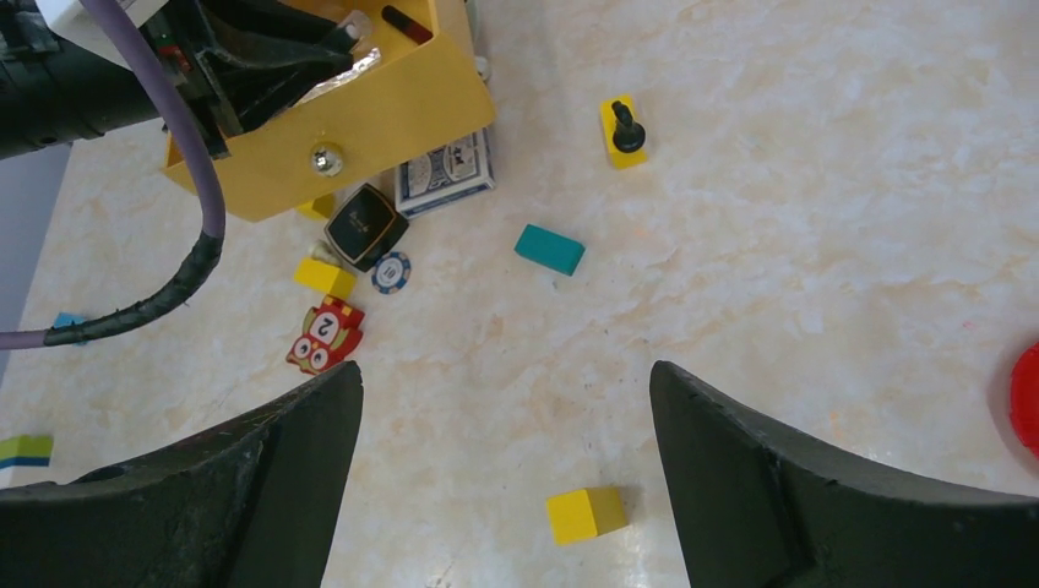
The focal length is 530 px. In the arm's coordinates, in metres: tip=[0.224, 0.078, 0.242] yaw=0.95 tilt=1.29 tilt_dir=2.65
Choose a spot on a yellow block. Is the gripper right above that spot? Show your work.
Yellow block: pixel (586, 511)
Where the gripper would land: (646, 454)
Error right in the picture ≈ -0.022 m
Error up in the picture ≈ -0.036 m
Picture right, in the arm's axes = (cos(yaw), sin(yaw)) = (cos(0.95), sin(0.95)) = (0.582, 0.813)
Picture up, in the arm's axes = (-sin(yaw), cos(yaw)) = (-0.813, 0.582)
Move = error right · picture right + error up · picture up = -0.022 · (0.582, 0.813) + (-0.036) · (-0.813, 0.582) = (0.016, -0.039) m
Target = tip + move = (0.224, 0.078) + (0.016, -0.039) = (0.240, 0.039) m
Distance to move = √(0.016² + (-0.039)²) = 0.042 m
Lined up (within 0.02 m)? 0.042 ≥ 0.02, so no
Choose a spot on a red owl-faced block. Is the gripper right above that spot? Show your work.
Red owl-faced block: pixel (330, 337)
Where the gripper would land: (646, 454)
Error right in the picture ≈ -0.257 m
Error up in the picture ≈ 0.104 m
Picture right, in the arm's axes = (cos(yaw), sin(yaw)) = (cos(0.95), sin(0.95)) = (0.582, 0.813)
Picture up, in the arm's axes = (-sin(yaw), cos(yaw)) = (-0.813, 0.582)
Move = error right · picture right + error up · picture up = -0.257 · (0.582, 0.813) + 0.104 · (-0.813, 0.582) = (-0.234, -0.148) m
Target = tip + move = (0.224, 0.078) + (-0.234, -0.148) = (-0.010, -0.070) m
Distance to move = √((-0.234)² + (-0.148)²) = 0.277 m
Lined up (within 0.02 m)? 0.277 ≥ 0.02, so no
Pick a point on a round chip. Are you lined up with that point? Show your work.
Round chip: pixel (391, 275)
Where the gripper would land: (646, 454)
Error right in the picture ≈ -0.211 m
Error up in the picture ≈ 0.160 m
Picture right, in the arm's axes = (cos(yaw), sin(yaw)) = (cos(0.95), sin(0.95)) = (0.582, 0.813)
Picture up, in the arm's axes = (-sin(yaw), cos(yaw)) = (-0.813, 0.582)
Move = error right · picture right + error up · picture up = -0.211 · (0.582, 0.813) + 0.160 · (-0.813, 0.582) = (-0.253, -0.078) m
Target = tip + move = (0.224, 0.078) + (-0.253, -0.078) = (-0.029, 0.000) m
Distance to move = √((-0.253)² + (-0.078)²) = 0.265 m
Lined up (within 0.02 m)? 0.265 ≥ 0.02, so no
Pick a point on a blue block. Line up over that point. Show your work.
Blue block: pixel (547, 248)
Where the gripper would land: (646, 454)
Error right in the picture ≈ -0.060 m
Error up in the picture ≈ 0.155 m
Picture right, in the arm's axes = (cos(yaw), sin(yaw)) = (cos(0.95), sin(0.95)) = (0.582, 0.813)
Picture up, in the arm's axes = (-sin(yaw), cos(yaw)) = (-0.813, 0.582)
Move = error right · picture right + error up · picture up = -0.060 · (0.582, 0.813) + 0.155 · (-0.813, 0.582) = (-0.161, 0.041) m
Target = tip + move = (0.224, 0.078) + (-0.161, 0.041) = (0.063, 0.119) m
Distance to move = √((-0.161)² + 0.041²) = 0.166 m
Lined up before the move (within 0.02 m)? 0.166 ≥ 0.02, so no
